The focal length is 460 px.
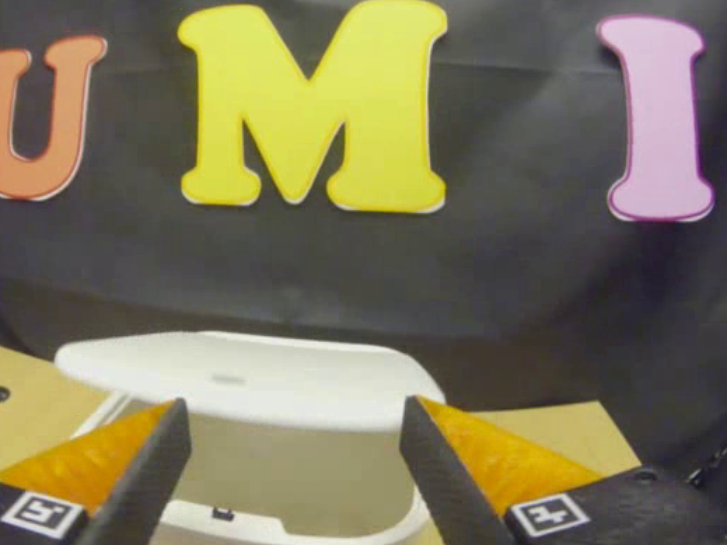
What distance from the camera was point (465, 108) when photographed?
0.495 m

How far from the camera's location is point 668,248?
0.511m

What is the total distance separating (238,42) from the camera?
0.480m

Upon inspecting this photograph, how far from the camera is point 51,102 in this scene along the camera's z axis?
0.514 m

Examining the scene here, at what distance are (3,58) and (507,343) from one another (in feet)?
3.142

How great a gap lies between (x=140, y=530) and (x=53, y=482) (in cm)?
2.7

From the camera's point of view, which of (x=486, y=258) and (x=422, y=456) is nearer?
(x=422, y=456)

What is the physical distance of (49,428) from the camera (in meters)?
0.498

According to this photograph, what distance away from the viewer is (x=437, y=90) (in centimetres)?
49.0

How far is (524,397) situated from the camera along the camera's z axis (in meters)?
0.643

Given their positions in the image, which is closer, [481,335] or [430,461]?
[430,461]

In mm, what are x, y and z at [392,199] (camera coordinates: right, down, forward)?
(37, -98, 534)

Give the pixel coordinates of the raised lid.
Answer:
(238, 377)

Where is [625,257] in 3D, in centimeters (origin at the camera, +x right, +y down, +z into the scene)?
(35.1, -1.0, 52.3)

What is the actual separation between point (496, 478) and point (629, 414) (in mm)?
715

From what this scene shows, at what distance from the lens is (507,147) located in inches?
19.82

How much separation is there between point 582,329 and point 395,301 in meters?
0.275

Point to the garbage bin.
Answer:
(294, 537)

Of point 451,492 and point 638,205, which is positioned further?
point 638,205
